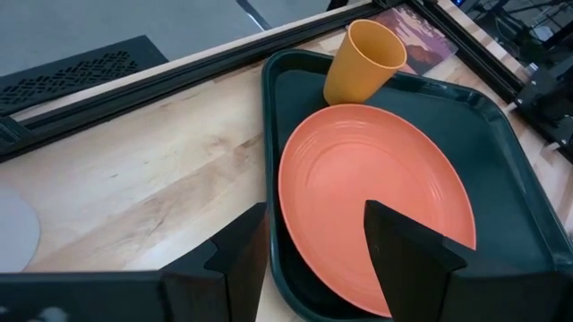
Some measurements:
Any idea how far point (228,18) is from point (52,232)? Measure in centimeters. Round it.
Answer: Just about 169 cm.
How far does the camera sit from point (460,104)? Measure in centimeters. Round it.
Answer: 53 cm.
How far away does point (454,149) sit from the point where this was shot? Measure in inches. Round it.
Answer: 18 in from the camera.
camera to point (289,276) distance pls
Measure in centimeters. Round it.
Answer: 28 cm or so.
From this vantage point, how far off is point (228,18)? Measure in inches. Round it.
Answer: 65 in.
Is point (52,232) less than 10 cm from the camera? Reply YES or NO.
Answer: NO
